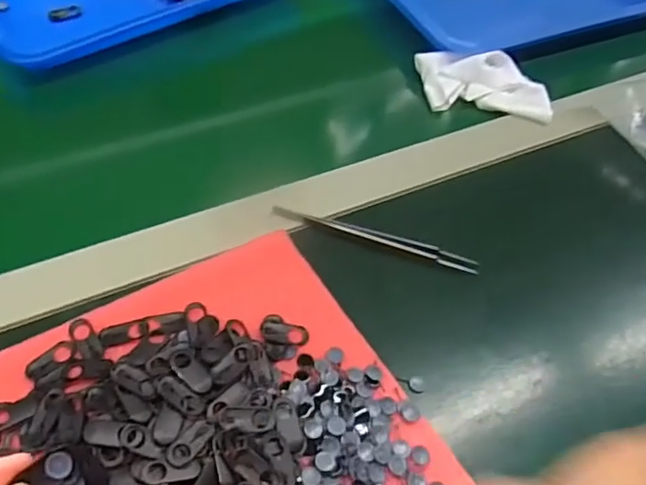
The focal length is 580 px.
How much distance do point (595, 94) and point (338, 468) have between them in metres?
0.437

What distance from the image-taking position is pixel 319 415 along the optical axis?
34.3cm

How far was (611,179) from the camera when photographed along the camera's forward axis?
1.769 ft

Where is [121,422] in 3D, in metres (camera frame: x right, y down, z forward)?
(-0.113, 0.101, 0.310)

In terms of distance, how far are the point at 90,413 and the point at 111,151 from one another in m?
0.660

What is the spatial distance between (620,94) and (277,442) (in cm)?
45.6

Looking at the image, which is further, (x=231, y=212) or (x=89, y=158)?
(x=89, y=158)

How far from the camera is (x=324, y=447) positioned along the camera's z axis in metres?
0.332

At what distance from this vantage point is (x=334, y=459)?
0.328 meters

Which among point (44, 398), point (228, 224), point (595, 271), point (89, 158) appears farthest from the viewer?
point (89, 158)

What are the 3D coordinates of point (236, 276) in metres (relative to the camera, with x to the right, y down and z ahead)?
(-0.060, 0.023, 0.386)

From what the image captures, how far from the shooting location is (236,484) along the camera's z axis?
0.310m

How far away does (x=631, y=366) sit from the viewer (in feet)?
1.422

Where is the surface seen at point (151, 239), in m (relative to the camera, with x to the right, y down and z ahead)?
(-0.128, -0.002, 0.413)

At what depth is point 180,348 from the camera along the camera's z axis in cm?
34.6

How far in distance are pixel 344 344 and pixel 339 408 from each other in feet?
0.145

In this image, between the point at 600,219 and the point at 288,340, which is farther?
the point at 600,219

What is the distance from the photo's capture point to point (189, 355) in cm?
34.3

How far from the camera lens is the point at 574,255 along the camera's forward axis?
51.6 centimetres

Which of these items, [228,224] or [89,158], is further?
[89,158]

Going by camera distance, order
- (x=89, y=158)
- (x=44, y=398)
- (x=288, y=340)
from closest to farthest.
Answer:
(x=44, y=398) → (x=288, y=340) → (x=89, y=158)

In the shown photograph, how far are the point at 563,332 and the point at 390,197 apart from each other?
0.572ft

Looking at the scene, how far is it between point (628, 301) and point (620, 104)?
0.194 metres
